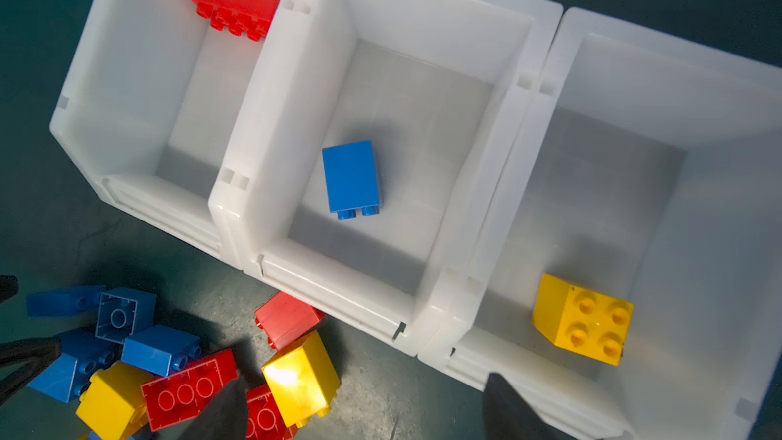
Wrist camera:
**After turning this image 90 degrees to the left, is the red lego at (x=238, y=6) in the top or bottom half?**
bottom

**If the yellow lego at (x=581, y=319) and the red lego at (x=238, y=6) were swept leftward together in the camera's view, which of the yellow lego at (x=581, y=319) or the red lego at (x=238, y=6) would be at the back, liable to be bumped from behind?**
the yellow lego

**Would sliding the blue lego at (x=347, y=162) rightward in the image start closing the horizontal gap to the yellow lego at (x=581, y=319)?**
yes

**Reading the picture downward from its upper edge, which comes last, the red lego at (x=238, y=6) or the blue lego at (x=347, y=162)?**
the blue lego

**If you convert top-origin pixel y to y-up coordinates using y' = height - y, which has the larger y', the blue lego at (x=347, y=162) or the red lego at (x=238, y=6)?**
the red lego

